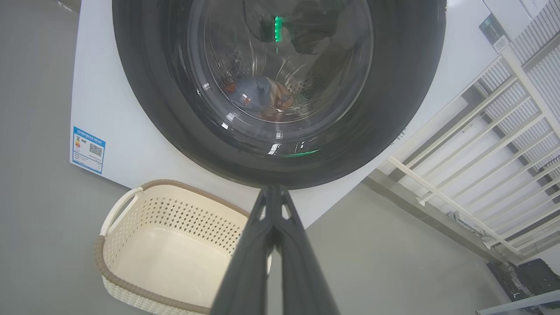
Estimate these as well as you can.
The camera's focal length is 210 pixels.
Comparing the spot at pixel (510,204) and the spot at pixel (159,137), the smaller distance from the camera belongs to the spot at pixel (159,137).
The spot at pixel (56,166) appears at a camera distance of 47 centimeters.
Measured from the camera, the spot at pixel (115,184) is 53 centimeters away.
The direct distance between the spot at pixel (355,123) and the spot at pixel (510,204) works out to 241 centimeters.
